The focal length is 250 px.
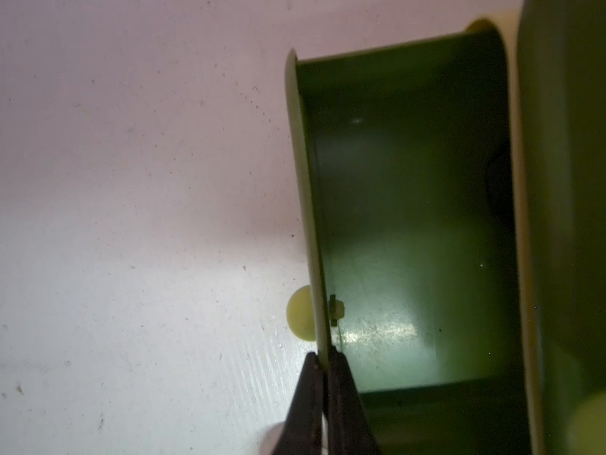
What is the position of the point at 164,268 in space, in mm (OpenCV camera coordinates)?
(-85, 24, 166)

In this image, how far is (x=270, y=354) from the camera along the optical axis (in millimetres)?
168

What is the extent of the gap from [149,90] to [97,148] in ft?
0.15

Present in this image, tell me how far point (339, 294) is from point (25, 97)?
0.707ft

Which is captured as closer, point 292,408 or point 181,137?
point 292,408

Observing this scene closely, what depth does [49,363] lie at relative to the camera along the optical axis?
18.2 centimetres

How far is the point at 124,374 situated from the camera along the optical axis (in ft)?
0.58

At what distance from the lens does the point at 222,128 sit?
15.2cm

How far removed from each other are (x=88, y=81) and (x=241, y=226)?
0.12m

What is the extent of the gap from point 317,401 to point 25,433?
0.24m

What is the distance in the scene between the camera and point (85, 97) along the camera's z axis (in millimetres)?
158

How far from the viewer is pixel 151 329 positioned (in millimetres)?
172

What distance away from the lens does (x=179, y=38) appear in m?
0.15

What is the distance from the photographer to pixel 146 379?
0.18m

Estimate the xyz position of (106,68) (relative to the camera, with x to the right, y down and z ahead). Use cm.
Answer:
(-11.3, -8.6, 15.5)

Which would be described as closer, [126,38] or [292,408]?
[292,408]

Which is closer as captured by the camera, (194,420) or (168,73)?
(168,73)
